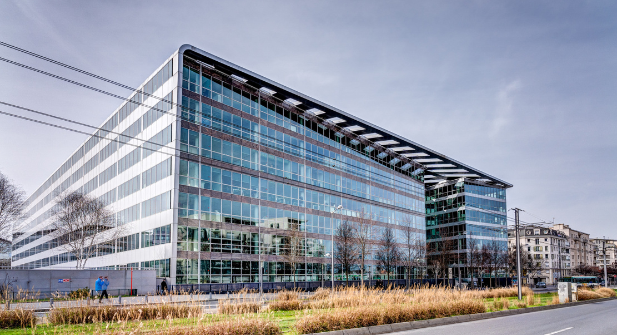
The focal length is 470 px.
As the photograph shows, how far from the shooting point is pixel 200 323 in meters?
11.3

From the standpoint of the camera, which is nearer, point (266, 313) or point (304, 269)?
point (266, 313)

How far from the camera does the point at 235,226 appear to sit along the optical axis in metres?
47.6

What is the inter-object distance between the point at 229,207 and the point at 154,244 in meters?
8.02

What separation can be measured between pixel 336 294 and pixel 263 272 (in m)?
33.3

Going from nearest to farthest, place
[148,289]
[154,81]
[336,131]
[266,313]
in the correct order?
[266,313] → [148,289] → [154,81] → [336,131]

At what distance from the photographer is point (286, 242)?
2070 inches

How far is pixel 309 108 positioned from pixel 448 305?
4134cm

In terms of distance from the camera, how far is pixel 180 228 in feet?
143

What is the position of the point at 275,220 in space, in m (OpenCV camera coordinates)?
(-3.63, 5.82, 51.91)

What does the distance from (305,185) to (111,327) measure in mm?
46561

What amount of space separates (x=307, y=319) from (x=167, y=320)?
3.80 metres

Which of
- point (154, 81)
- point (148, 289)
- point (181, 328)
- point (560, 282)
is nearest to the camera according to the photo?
point (181, 328)

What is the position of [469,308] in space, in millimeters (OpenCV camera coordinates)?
(6861, 5973, 19937)

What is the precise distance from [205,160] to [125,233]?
14238mm

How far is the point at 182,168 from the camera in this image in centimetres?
4422

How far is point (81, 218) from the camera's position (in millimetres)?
48319

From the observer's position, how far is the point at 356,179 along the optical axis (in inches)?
2569

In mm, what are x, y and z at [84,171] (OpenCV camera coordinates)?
(-33260, 618, 69463)

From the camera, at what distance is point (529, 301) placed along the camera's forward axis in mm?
27823

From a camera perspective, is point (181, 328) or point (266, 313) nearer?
point (181, 328)

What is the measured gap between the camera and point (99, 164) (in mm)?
63605

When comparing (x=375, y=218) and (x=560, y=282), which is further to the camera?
(x=375, y=218)
